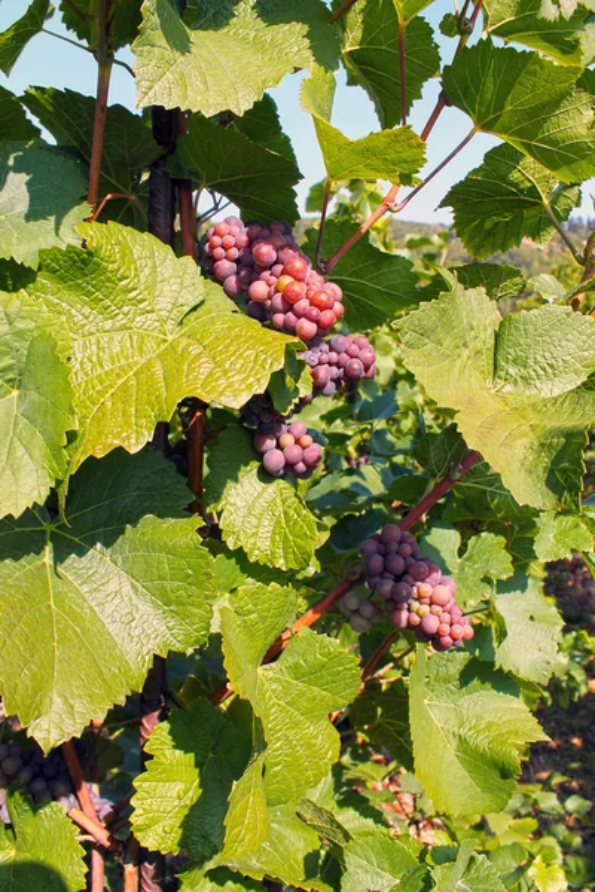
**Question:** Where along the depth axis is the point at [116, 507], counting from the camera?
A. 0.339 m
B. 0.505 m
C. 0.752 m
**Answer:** C.

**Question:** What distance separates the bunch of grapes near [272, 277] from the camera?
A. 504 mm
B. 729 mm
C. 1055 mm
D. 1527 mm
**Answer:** B.

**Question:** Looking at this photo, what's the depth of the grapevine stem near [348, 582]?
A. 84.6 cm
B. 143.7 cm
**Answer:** A.

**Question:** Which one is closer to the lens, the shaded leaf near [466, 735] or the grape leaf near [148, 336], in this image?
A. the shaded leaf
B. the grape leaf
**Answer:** B.

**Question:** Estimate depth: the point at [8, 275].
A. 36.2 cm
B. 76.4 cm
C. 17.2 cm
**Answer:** B.

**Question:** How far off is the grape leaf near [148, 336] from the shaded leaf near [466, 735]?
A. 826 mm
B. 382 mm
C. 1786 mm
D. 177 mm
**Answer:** B.

